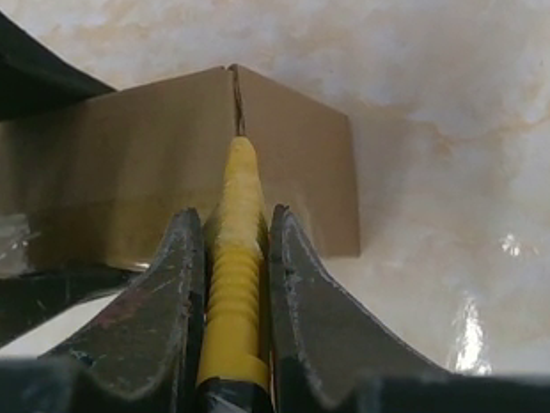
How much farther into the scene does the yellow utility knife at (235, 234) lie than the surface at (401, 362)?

5.2 cm

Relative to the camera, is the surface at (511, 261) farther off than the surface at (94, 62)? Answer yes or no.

no

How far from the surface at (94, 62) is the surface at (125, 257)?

18.2 cm

